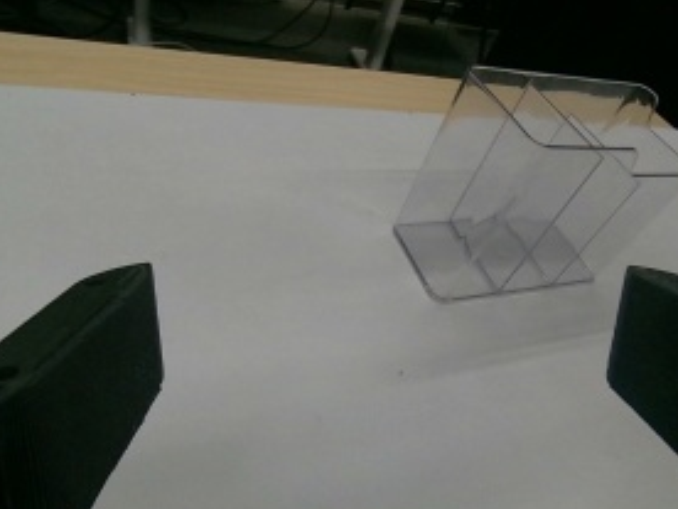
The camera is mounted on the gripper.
Suppose a robot drags the organizer near (551,170) a little to the right. Relative to the image, is that toward the centre or away from the centre? -> away from the centre
If this photo were flipped top to bottom, which half would the organizer near (551,170) appear in, left or right? -> right
